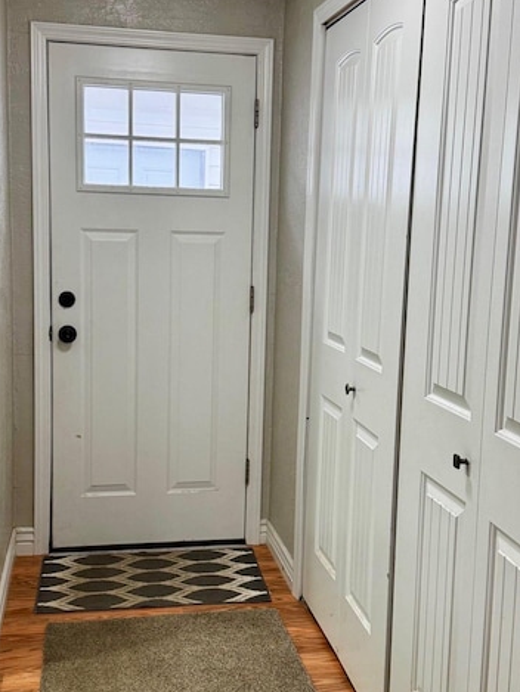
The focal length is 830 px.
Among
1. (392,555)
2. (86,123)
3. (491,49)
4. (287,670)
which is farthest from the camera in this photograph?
(86,123)

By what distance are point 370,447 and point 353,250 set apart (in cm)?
60

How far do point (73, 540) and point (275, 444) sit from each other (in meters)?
0.94

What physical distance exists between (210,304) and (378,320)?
1.29 meters

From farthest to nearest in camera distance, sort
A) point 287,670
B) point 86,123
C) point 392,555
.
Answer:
point 86,123, point 287,670, point 392,555

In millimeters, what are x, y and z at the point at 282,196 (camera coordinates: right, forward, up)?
(93, 3381, 609)

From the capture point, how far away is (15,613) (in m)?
2.93

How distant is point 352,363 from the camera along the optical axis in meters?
2.53

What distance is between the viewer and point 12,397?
330cm

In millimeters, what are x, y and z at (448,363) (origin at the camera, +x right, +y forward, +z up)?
(424, 1874, -40)

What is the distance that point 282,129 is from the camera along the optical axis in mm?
3372

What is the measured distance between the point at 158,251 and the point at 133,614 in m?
1.41

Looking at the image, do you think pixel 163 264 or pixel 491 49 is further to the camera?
pixel 163 264

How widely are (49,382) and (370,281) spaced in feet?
5.09

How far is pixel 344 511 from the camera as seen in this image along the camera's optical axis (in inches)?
102

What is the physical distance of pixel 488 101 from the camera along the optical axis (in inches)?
67.1

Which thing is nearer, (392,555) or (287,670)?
(392,555)

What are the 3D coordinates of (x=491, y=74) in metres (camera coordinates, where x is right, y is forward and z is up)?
(0.47, 1.69, 0.55)

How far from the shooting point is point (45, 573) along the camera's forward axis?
3258 millimetres

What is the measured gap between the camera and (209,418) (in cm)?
353

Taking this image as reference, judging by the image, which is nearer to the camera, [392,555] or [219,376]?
[392,555]

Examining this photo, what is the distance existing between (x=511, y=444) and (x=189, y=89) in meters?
2.26

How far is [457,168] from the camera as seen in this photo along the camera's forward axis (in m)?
1.84
